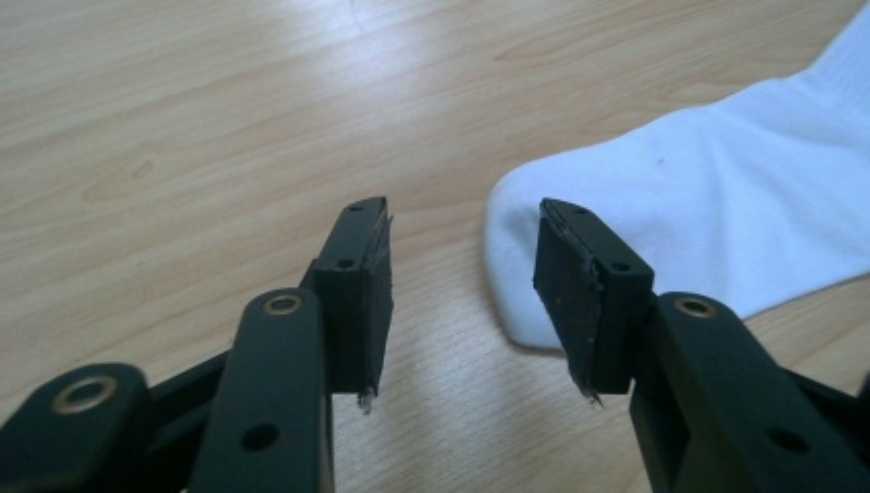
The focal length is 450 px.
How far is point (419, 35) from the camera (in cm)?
21.1
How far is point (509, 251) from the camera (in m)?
0.14
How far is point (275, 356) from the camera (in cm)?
6.3
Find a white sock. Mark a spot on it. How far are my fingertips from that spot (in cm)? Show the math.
Where the fingertips would meet: pixel (454, 227), depth: about 10.8 cm
White sock: pixel (729, 190), depth: about 15.8 cm
Forward = object depth - fingertip depth = 15.8 - 10.8 = 5.0 cm
Right of the fingertips: about 10.0 cm
Down from the fingertips: about -1.6 cm
Distance = sqrt(forward^2 + right^2 + down^2) = sqrt(5.0^2 + 10.0^2 + (-1.6)^2) = 11.3 cm
